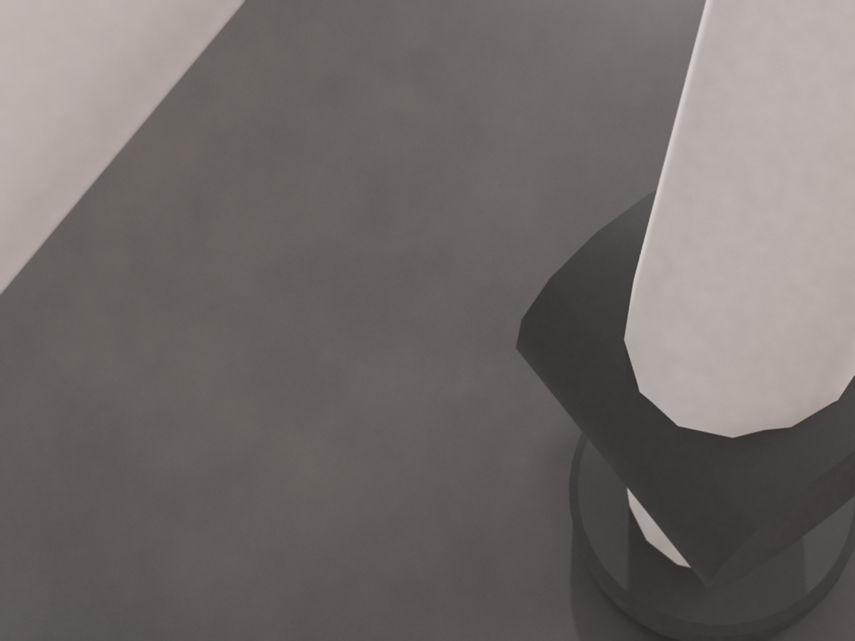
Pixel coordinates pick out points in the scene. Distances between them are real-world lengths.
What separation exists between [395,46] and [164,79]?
2.025ft

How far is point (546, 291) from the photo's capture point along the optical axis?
48.4 centimetres

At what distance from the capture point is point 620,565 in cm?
63.6

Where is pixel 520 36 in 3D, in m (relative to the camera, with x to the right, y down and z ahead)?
(0.045, -0.137, 0.762)

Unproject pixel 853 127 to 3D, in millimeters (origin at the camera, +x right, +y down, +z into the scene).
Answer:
(83, -38, 308)

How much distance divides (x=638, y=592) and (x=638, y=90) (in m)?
0.245

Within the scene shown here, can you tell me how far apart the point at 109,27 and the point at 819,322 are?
269mm

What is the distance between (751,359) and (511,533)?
292 millimetres

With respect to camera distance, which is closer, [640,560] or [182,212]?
[640,560]

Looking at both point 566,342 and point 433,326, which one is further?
point 433,326

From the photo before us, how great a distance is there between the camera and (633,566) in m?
0.635

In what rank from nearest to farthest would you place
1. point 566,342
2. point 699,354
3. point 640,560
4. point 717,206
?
point 717,206 < point 699,354 < point 566,342 < point 640,560

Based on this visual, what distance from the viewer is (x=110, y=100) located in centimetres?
15.8

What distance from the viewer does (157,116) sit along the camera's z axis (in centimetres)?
77.9

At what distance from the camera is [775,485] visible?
0.445m

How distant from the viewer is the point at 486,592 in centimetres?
67.6

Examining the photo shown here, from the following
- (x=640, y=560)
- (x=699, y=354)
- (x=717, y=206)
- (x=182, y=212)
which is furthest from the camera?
(x=182, y=212)

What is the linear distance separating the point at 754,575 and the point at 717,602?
0.018 meters

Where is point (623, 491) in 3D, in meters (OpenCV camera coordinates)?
(0.080, 0.070, 0.646)

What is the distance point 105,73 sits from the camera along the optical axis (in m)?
0.152

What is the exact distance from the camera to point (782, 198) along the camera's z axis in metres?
0.338

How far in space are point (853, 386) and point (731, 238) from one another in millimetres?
109
